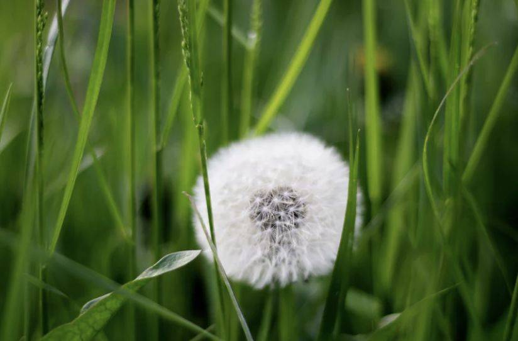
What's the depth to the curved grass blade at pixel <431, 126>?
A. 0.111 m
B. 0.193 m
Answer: B.
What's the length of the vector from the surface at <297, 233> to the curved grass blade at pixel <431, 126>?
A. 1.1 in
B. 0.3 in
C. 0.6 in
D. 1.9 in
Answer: D.
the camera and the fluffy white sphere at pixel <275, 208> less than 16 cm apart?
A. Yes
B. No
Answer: B.
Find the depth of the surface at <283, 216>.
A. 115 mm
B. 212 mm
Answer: B.
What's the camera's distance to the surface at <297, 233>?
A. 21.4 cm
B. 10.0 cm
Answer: A.
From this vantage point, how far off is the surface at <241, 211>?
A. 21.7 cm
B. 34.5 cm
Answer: A.
